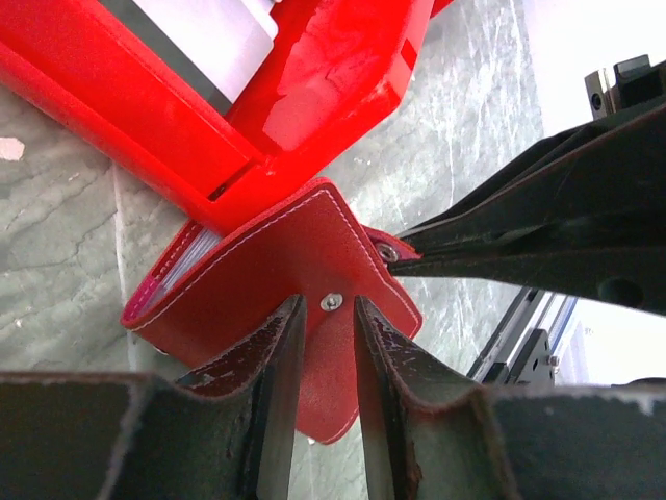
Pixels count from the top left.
Query: I want to know how far the point at (x=425, y=319) is from the camera. (in m) Tell me briefly.
Result: Roughly 0.262 m from the viewpoint.
Query: what depth is the point at (x=379, y=174) at
(in m) Tell me briefly.
Result: Roughly 0.232 m from the viewpoint.
Query: Based on this photo, what's the distance between the point at (x=415, y=148) and the point at (x=379, y=174), in m? Tell me briefly.
Result: Close to 0.045 m.
